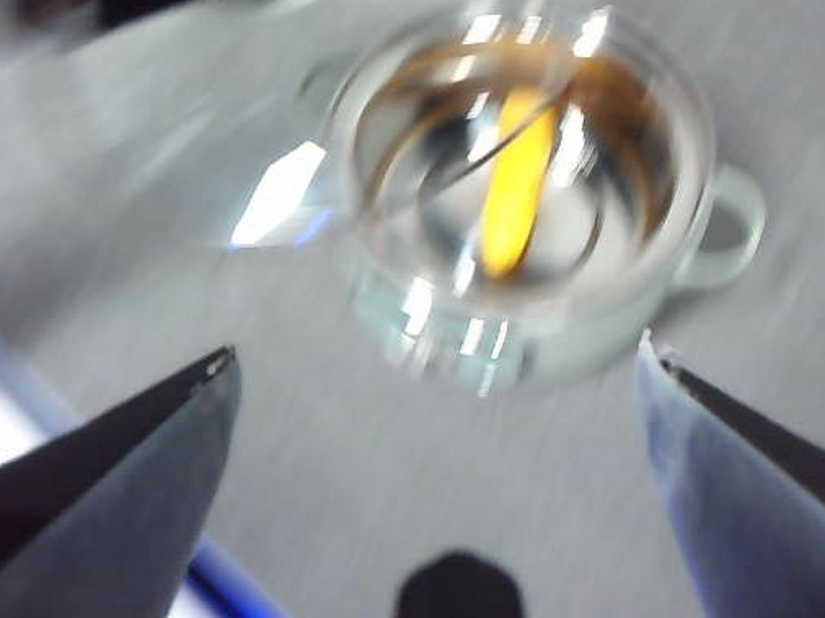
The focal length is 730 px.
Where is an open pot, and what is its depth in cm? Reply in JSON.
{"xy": [535, 204], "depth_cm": 49.8}
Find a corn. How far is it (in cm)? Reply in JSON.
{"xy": [514, 180], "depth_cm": 49.1}
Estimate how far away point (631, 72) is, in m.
0.470
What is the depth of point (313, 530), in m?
0.480
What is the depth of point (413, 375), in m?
0.522
